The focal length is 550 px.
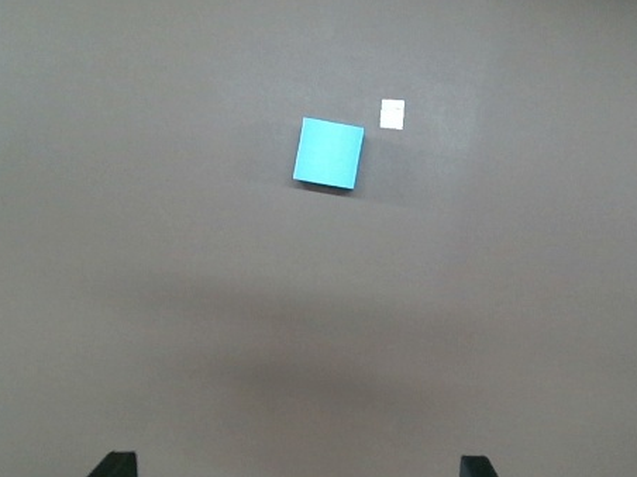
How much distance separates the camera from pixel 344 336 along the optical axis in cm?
61.3

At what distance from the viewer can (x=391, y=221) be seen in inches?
23.41

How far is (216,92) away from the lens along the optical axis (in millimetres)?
588

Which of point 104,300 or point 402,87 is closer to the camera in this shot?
point 402,87

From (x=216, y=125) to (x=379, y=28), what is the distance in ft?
0.654

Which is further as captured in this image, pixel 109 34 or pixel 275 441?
pixel 275 441

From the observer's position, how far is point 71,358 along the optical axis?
63.1 cm

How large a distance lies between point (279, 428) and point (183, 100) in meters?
0.383

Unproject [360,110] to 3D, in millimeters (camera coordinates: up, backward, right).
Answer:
(135, -582, 44)

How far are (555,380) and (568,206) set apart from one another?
19.9 cm

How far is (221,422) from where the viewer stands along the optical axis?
632 mm

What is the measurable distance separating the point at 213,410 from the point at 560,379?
15.78 inches

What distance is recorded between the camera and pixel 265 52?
581 millimetres

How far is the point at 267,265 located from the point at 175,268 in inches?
4.04

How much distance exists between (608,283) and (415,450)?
29.0cm

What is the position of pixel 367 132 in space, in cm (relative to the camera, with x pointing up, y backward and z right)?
(11.2, -58.3, 5.2)

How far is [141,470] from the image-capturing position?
0.642 m

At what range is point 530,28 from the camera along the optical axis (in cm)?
56.1

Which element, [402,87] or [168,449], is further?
[168,449]

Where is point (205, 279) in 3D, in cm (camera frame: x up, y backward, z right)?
(-4.6, -61.3, -12.6)

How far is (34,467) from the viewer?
646mm
